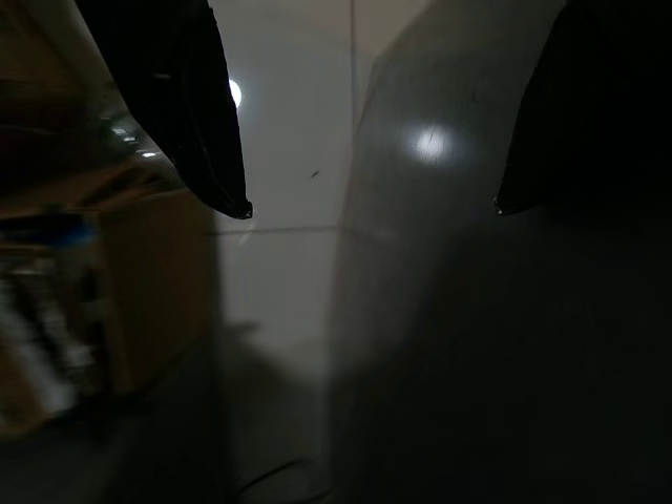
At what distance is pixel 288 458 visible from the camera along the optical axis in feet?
2.706

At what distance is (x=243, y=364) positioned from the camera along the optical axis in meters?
0.860

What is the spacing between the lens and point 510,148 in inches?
4.08

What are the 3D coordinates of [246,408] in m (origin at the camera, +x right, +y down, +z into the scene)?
(-0.185, 0.304, 0.843)

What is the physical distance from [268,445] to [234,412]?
3.73 inches

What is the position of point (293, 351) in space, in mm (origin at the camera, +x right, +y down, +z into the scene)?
(-92, 193, 874)

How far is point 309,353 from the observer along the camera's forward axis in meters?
0.872

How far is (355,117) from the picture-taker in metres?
0.801

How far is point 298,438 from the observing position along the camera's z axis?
837 millimetres

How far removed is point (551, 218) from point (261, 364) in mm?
828

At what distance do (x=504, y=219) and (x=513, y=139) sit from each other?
0.024m

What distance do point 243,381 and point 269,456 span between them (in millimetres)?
154

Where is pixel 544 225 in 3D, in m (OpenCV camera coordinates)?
(0.050, -0.008, 0.101)

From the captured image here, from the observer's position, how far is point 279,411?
85.2 cm

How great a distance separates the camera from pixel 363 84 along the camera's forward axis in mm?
779

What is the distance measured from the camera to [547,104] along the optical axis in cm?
8.5
